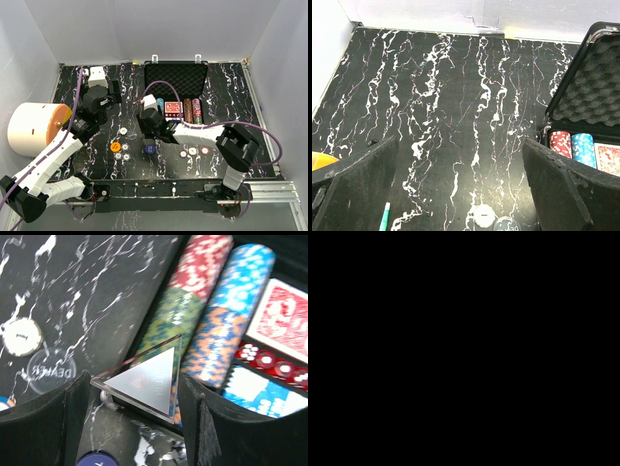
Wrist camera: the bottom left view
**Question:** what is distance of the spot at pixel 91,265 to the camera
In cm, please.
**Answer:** Roughly 23.1 centimetres.

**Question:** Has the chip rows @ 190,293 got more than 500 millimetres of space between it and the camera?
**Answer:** No.

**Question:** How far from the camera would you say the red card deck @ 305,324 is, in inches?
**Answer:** Roughly 8.4 inches.

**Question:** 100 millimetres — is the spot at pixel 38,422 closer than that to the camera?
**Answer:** Yes.

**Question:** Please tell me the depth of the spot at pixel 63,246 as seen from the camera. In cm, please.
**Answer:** Roughly 23.1 centimetres.

